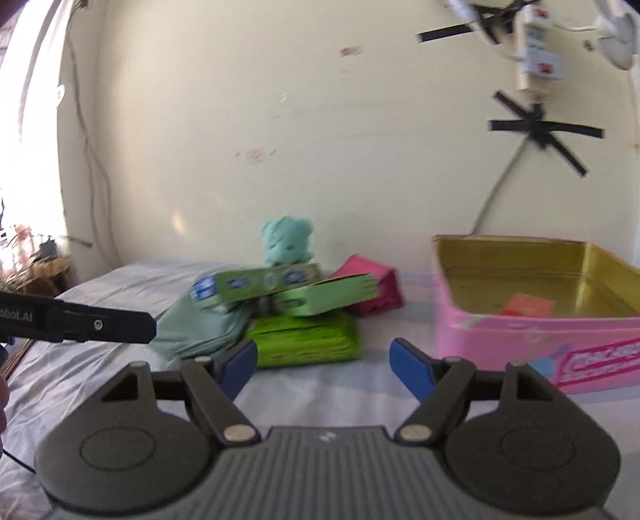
- Not the pixel distance, the real one: how far is point (523, 236) from point (156, 156)?
- 778 mm.
- What's the z-distance of point (482, 196) from the camera?
- 420 mm.
- Is point (523, 236) in front of point (492, 94), as seen from the camera? True or false?
- False.
